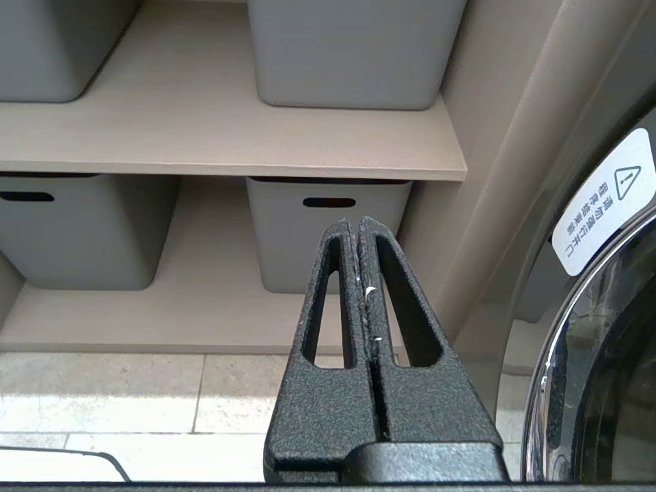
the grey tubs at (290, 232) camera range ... 715 millimeters
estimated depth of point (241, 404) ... 748 millimeters
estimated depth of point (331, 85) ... 535 millimeters
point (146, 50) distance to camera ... 638 millimeters
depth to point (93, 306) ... 808 millimeters
